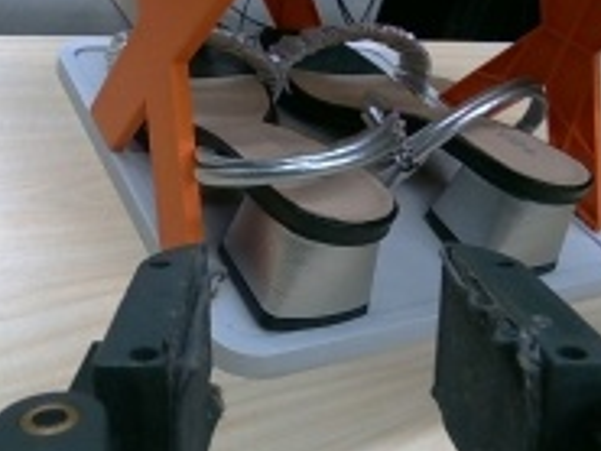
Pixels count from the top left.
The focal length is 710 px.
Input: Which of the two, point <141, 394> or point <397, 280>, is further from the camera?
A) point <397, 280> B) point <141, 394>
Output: A
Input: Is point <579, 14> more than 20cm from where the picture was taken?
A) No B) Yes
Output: B
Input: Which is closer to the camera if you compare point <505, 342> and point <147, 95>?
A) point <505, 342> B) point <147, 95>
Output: A
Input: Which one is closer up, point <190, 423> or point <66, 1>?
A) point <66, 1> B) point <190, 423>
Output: B
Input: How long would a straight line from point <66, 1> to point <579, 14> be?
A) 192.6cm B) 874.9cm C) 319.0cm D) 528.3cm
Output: A
